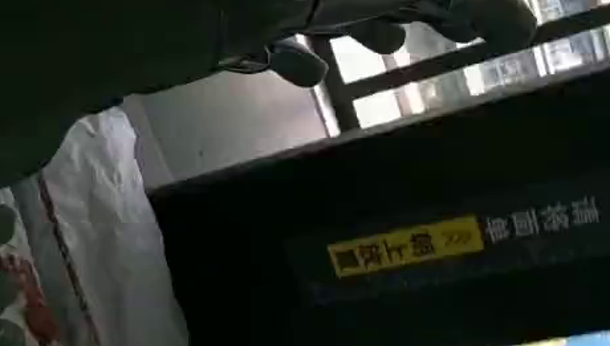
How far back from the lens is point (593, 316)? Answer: That's 0.280 meters.
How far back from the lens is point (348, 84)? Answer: That's 2.184 meters.
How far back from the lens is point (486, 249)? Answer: That's 0.294 meters.
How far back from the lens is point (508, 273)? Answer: That's 0.292 meters.
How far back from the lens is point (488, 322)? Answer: That's 0.303 meters.
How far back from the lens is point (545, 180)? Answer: That's 0.274 meters.
